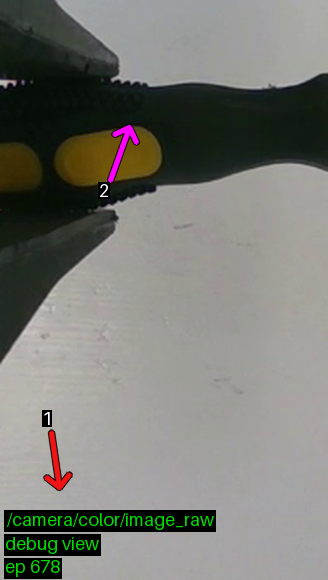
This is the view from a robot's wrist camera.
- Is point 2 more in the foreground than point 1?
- Yes.
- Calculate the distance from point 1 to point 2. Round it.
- Straight line: 38 cm.
